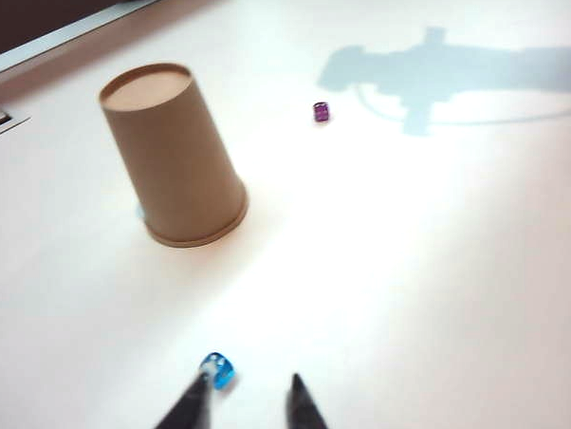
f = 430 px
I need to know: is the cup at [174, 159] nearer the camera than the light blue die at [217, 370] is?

no

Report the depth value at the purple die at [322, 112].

about 350 mm

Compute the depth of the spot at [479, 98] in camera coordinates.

about 346 mm

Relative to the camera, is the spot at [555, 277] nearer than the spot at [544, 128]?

yes

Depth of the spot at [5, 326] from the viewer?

about 251 mm

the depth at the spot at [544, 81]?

about 350 mm

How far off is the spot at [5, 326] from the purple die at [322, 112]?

about 261 mm

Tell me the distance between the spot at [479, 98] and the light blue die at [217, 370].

about 290 mm

